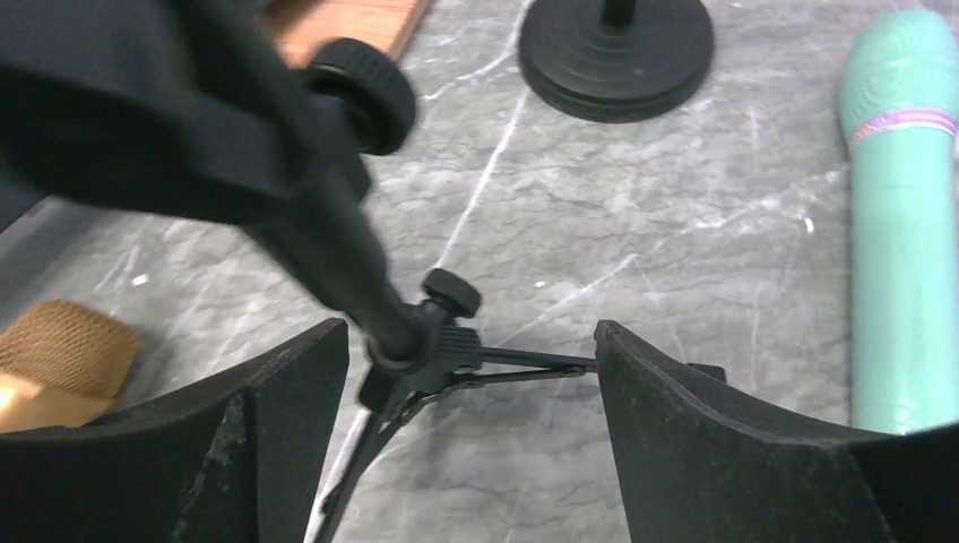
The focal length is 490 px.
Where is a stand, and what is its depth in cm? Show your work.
Location: (614, 53)
Edges: (519, 61), (710, 61)
Size in pixels = 710 - 519 = 191 px
Actual size ≈ 10.2 cm
Depth = focal length * actual size / size in pixels = 490 * 10.2 / 191 = 26.2 cm
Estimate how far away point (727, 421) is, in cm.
7.3
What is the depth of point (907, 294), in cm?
18.2
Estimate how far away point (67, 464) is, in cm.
5.2
